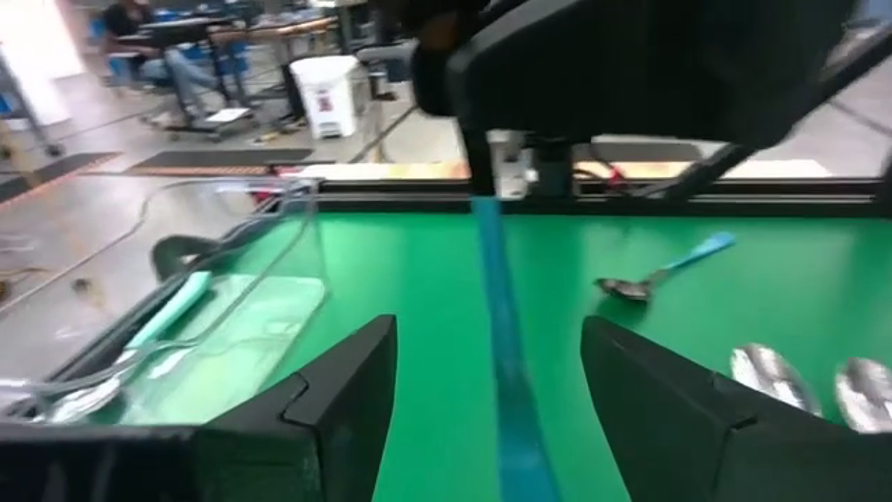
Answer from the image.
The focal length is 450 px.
The thin light-blue handle at (197, 285) sits 42 centimetres from the gripper's fingertips.
